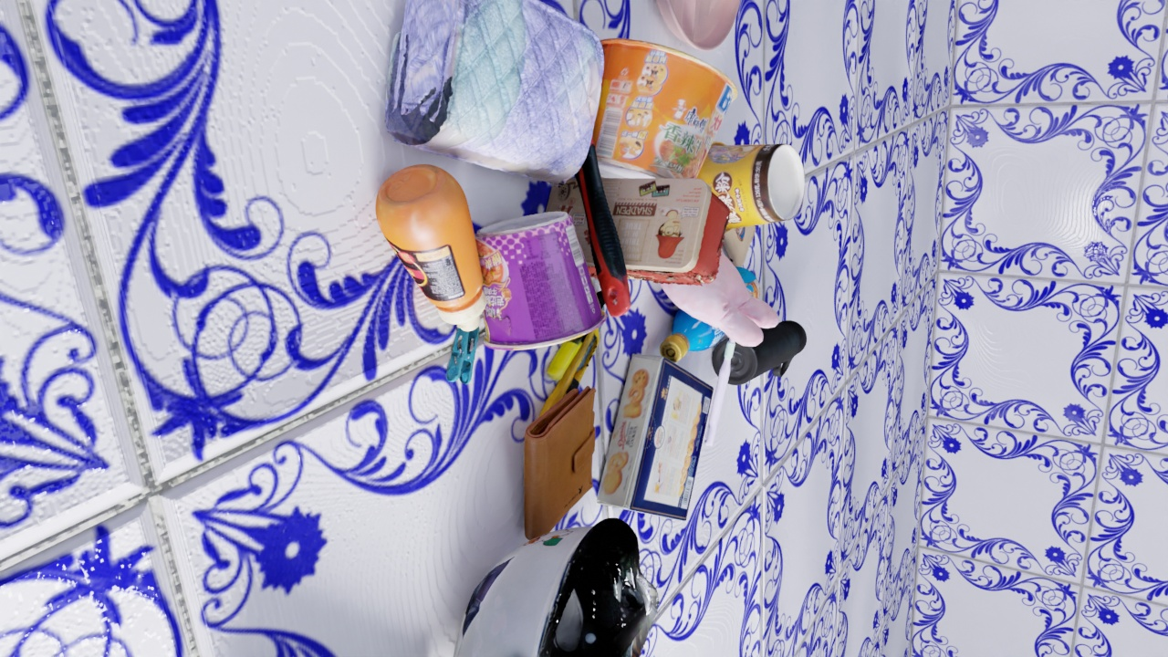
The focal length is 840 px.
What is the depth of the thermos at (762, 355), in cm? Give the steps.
Edge pixels: (712, 367), (807, 339)
Actual size parallel to the image plane ≈ 14.9 cm
Size in the image = √((807 − 712)² + (367 − 339)²) = 99 px
Distance = focal length × actual size / size in the image = 840 × 14.9 / 99 = 126.4 cm
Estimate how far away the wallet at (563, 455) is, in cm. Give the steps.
Edge pixels: (591, 388), (528, 539)
Actual size parallel to the image plane ≈ 16.4 cm
Size in the image = √((591 − 528)² + (539 − 388)²) = 164 px
Distance = focal length × actual size / size in the image = 840 × 16.4 / 164 = 84.0 cm
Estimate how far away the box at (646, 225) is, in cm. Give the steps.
Edge pixels: (546, 208), (728, 209)
Actual size parallel to the image plane ≈ 17.0 cm
Size in the image = √((728 − 546)² + (209 − 208)²) = 182 px
Distance = focal length × actual size / size in the image = 840 × 17.0 / 182 = 78.5 cm
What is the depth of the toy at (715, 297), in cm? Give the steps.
Edge pixels: (662, 286), (780, 320)
Actual size parallel to the image plane ≈ 14.9 cm
Size in the image = √((780 − 662)² + (320 − 286)²) = 123 px
Distance = focal length × actual size / size in the image = 840 × 14.9 / 123 = 101.8 cm
